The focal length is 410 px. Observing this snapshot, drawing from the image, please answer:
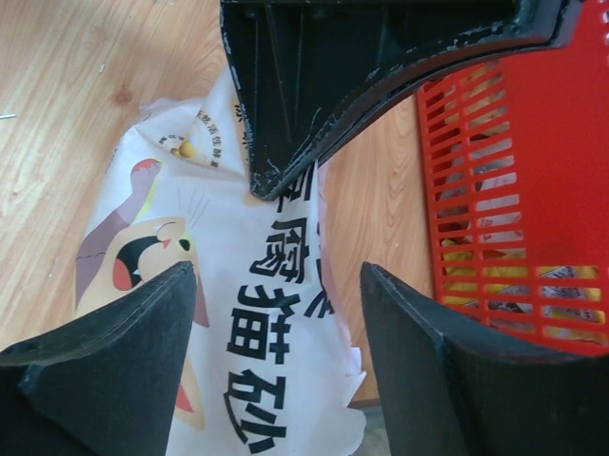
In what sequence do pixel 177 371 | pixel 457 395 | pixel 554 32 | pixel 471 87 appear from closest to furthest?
pixel 457 395 → pixel 554 32 → pixel 177 371 → pixel 471 87

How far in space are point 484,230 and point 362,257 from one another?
109mm

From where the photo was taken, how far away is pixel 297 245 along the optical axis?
0.155 meters

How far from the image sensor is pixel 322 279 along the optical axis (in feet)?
0.480

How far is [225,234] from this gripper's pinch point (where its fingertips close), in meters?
0.041

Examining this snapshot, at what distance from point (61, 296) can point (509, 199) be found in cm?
34.7

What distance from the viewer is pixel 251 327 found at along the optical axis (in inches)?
6.08

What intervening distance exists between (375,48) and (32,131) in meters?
0.243

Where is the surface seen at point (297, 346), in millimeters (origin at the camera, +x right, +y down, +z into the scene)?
(-3, 42, 144)

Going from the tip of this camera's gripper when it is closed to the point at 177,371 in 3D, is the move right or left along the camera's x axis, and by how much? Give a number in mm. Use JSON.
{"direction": "left", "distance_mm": 24}

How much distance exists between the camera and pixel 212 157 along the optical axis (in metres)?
0.184

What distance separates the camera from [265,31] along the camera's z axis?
14.3cm

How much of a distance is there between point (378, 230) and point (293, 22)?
0.290 meters

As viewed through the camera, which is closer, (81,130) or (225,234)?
(225,234)

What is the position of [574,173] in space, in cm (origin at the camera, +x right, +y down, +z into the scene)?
(19.3, -3.9, 30.2)

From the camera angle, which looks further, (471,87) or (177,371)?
(471,87)

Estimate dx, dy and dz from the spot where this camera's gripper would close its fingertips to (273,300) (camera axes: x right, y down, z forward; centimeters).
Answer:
(0.3, 1.0, 0.4)

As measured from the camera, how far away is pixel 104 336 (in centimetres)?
8.0

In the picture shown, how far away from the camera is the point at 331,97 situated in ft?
0.442

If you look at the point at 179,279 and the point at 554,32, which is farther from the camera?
the point at 179,279

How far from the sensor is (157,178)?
0.196 meters

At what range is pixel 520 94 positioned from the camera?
0.340 metres

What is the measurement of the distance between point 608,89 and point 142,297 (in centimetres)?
32.4

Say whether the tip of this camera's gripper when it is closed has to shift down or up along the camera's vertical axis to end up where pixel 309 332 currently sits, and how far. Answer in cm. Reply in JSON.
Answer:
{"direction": "down", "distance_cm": 1.9}

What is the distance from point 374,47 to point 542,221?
265mm

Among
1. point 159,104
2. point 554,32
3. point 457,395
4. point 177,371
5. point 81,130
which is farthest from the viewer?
point 159,104

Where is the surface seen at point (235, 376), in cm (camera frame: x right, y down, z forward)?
(-2.6, 5.6, 15.3)
